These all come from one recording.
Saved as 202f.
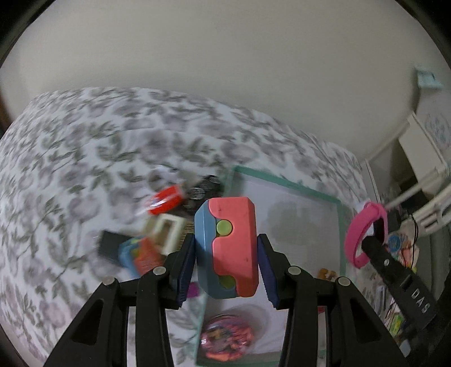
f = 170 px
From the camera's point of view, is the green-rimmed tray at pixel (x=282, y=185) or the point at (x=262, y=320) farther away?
the green-rimmed tray at pixel (x=282, y=185)
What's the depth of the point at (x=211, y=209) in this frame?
11.3 cm
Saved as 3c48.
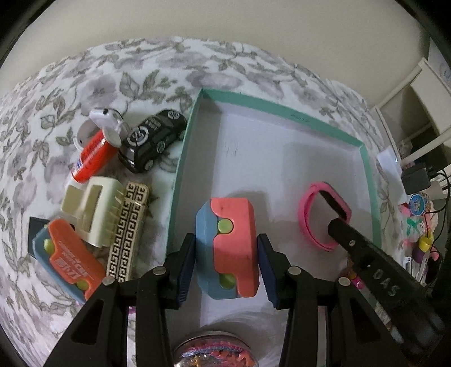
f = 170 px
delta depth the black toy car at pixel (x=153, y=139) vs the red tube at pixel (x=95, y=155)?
2.6 cm
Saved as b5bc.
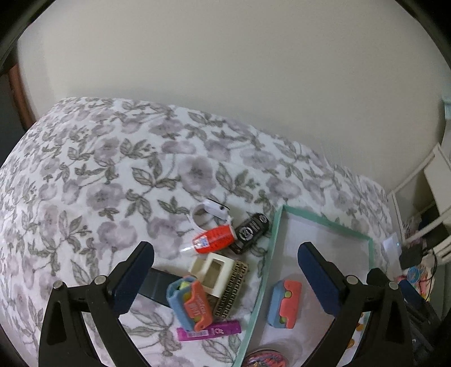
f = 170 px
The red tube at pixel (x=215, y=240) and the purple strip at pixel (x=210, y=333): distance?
12.3 cm
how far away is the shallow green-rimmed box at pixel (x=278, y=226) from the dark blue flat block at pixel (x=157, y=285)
17.6 cm
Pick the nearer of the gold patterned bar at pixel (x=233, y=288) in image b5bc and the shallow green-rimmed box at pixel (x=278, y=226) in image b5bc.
the gold patterned bar
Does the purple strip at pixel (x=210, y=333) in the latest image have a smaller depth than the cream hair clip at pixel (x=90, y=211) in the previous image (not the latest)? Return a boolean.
false
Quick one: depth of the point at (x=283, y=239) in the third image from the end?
25.9 cm
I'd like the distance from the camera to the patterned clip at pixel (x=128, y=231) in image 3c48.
11.3 cm
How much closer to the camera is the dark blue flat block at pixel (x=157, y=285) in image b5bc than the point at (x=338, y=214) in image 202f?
12.0 cm
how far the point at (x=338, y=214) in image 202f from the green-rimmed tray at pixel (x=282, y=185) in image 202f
13.9 cm
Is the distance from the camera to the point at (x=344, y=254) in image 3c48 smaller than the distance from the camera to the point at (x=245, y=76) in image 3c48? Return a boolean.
true
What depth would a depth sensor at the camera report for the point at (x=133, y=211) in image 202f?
22.8 cm
